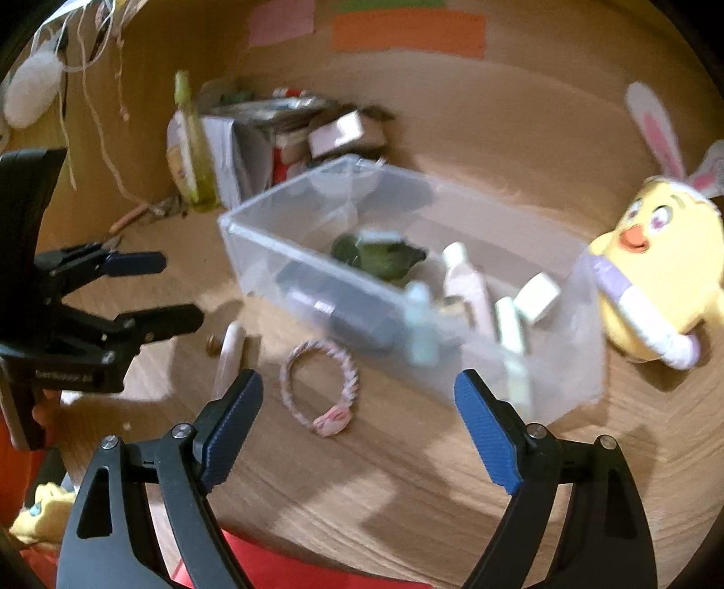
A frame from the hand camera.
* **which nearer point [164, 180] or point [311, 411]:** Point [311, 411]
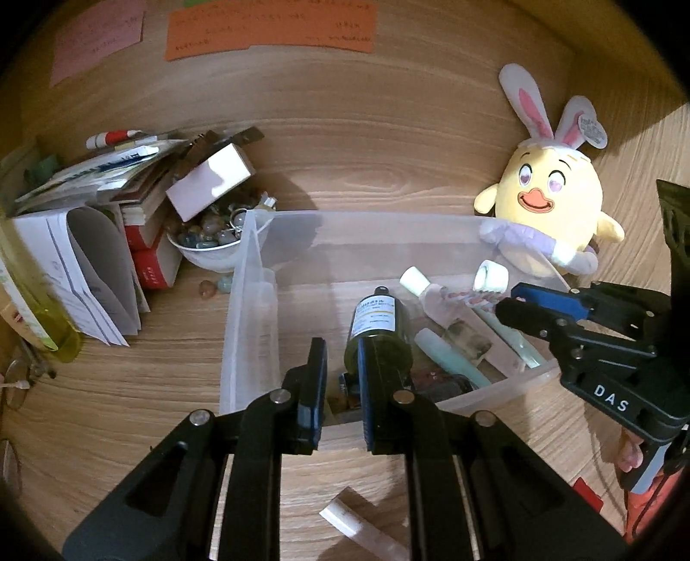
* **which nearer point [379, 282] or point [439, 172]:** Point [379, 282]
